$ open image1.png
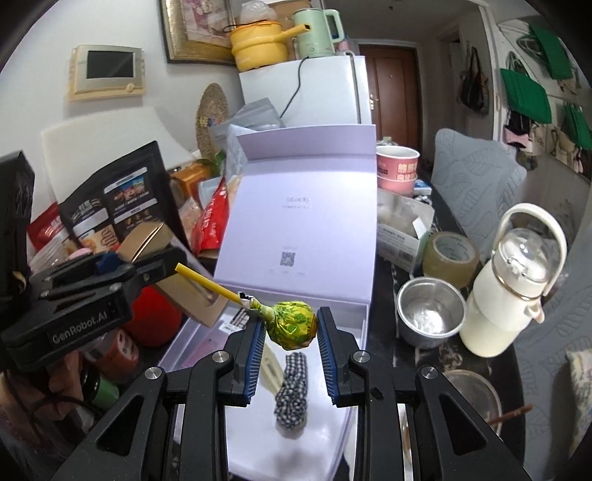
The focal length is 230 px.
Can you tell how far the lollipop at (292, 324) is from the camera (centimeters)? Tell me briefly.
10.6 cm, roughly.
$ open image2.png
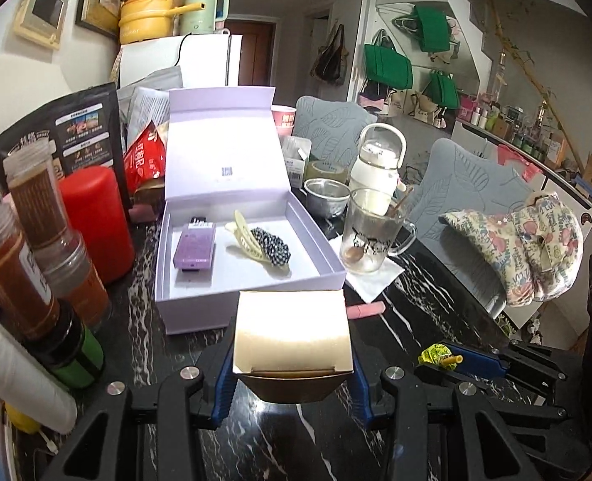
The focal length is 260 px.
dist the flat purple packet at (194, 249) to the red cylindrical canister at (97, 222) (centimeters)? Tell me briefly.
Roughly 13.7 cm in a straight line.
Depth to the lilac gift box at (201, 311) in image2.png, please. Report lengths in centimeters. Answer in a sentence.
It's roughly 24.9 cm from the lens.
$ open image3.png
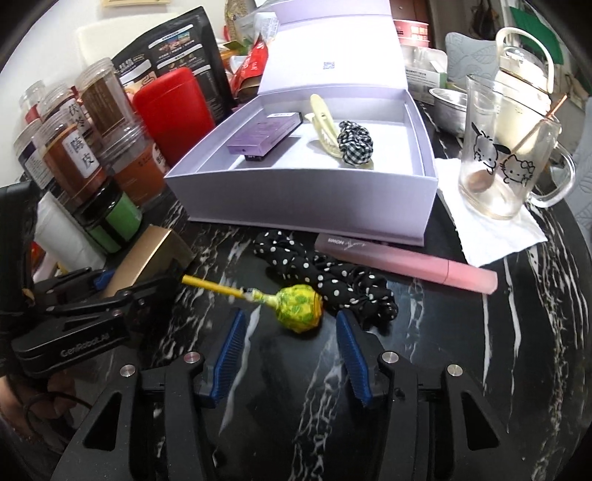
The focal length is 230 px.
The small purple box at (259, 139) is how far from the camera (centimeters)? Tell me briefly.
Depth: 21.7 cm.
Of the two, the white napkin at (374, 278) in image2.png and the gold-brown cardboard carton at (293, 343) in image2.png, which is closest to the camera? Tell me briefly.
The gold-brown cardboard carton, I think.
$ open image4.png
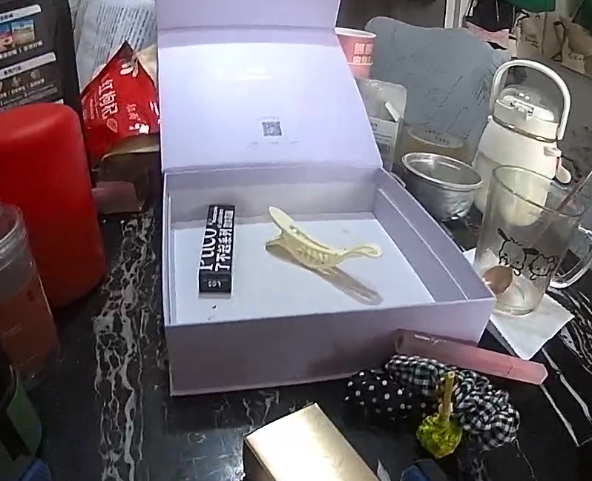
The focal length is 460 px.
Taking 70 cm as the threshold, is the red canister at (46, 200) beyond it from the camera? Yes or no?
No
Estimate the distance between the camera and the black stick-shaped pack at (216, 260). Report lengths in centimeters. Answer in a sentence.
The depth is 35.6 cm.
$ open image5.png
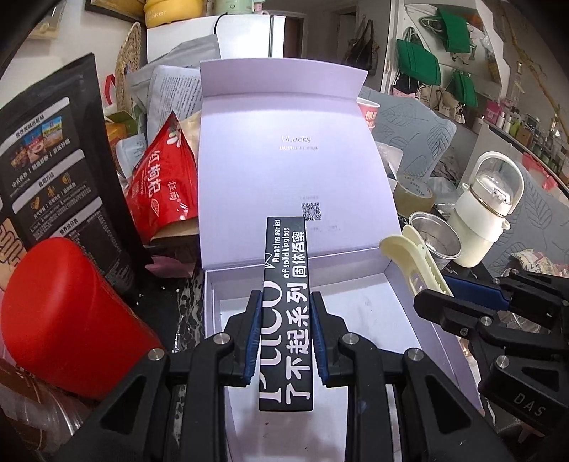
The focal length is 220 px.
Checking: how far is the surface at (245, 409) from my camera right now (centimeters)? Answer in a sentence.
The surface at (245, 409) sits about 14.9 cm away.
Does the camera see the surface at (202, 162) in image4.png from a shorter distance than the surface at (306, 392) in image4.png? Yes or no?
No
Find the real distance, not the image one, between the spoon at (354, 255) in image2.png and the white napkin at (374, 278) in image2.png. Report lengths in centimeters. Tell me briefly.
roughly 5.1 cm
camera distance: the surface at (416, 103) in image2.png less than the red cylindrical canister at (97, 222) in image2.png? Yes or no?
No
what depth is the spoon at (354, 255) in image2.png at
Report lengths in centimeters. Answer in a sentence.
I'd say 36.0 cm.
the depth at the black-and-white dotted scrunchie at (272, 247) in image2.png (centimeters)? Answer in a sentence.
It's roughly 34.5 cm from the lens.
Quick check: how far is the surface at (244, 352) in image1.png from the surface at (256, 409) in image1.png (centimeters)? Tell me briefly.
Roughly 19.7 cm in a straight line.
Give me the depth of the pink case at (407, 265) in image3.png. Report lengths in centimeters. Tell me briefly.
Maybe 12.7 cm.
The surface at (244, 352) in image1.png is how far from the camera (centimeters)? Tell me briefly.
8.0 cm or so.
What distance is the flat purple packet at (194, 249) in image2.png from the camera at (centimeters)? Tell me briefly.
Roughly 32.1 cm from the viewpoint.
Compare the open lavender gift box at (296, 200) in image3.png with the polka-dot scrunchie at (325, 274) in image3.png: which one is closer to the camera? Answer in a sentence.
The nearer one is the polka-dot scrunchie.
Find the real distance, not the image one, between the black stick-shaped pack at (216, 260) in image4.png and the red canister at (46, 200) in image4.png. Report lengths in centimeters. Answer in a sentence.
That's roughly 14.0 cm.
